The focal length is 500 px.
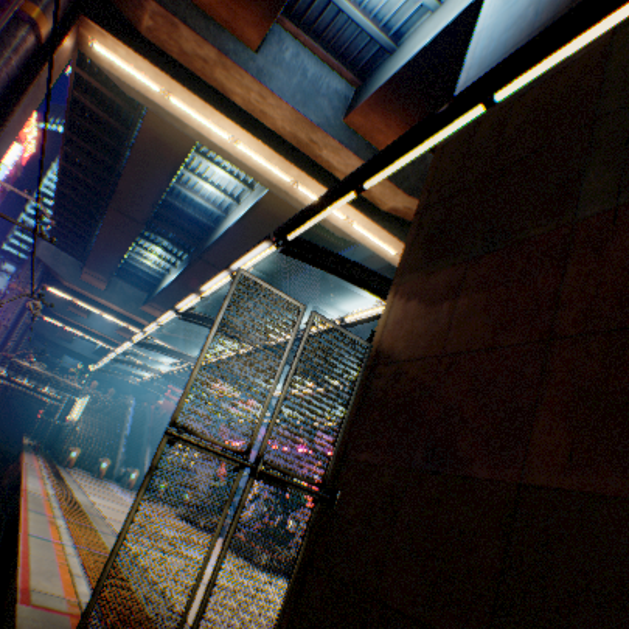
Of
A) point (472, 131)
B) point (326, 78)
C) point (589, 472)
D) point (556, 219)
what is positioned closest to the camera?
point (589, 472)

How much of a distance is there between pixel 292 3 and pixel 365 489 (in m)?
14.6

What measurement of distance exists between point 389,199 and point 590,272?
13.1 meters

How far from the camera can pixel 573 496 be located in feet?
13.6

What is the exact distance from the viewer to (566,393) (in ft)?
15.5

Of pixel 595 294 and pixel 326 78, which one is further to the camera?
pixel 326 78

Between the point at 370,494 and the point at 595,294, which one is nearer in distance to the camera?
the point at 595,294

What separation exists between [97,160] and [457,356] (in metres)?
26.6

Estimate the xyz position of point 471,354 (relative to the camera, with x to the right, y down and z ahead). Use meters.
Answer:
(1.88, 0.50, 6.03)

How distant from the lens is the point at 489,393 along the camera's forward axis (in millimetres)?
5478

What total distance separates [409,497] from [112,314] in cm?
4232

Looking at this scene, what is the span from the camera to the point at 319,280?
3321 cm

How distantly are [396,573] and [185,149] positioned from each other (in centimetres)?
1910

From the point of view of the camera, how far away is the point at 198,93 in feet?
51.0

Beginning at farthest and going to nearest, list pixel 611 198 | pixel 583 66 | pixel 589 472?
1. pixel 583 66
2. pixel 611 198
3. pixel 589 472

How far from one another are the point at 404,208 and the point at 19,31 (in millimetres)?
12340

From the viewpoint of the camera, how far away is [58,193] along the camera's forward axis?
31.9 meters

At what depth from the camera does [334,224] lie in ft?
62.8

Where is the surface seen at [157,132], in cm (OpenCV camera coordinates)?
(-631, -722, 2025)

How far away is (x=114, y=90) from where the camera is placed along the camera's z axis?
21463 mm

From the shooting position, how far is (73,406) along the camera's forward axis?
43.3 meters

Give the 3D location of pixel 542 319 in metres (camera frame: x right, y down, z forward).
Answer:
(2.44, 0.07, 5.41)

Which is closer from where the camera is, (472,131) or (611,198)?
(611,198)
